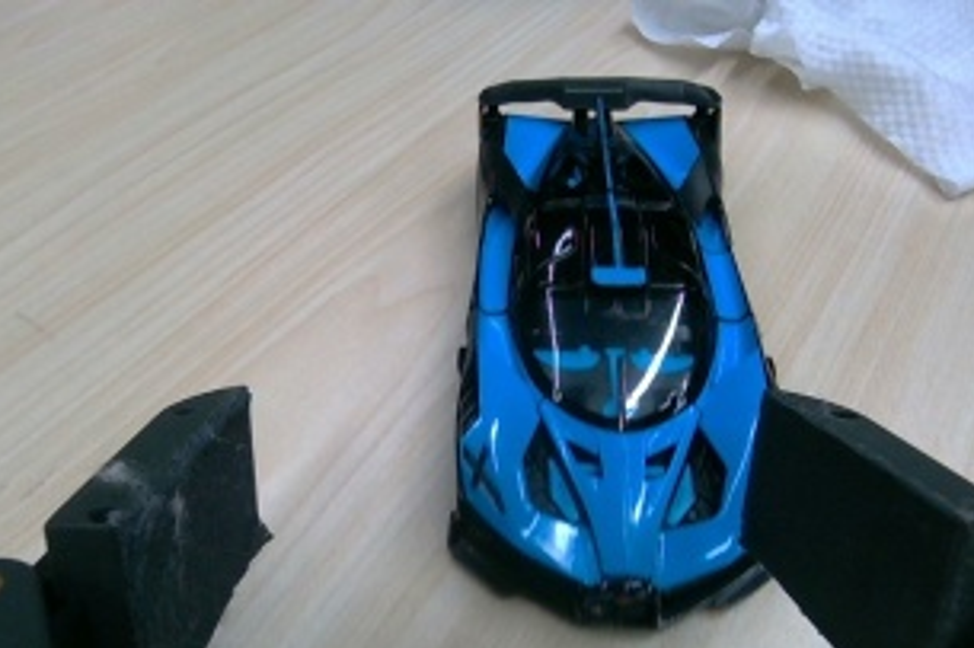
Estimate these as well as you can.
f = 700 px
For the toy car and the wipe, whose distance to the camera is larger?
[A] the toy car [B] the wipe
[B] the wipe
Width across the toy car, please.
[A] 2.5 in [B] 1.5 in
[A] 2.5 in
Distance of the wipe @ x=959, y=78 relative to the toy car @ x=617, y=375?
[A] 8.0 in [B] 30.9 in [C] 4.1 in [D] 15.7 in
[A] 8.0 in
